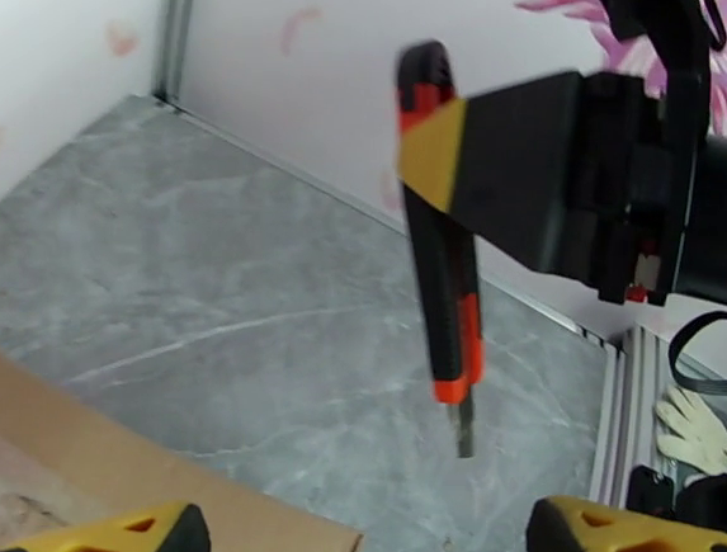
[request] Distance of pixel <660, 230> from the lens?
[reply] 0.129 m.
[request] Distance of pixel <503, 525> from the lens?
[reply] 0.438 m.
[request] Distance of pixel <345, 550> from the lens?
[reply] 0.237 m.
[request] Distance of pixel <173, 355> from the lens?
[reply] 0.443 m.
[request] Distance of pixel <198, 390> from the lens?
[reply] 0.434 m.
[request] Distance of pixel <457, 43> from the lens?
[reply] 0.524 m.
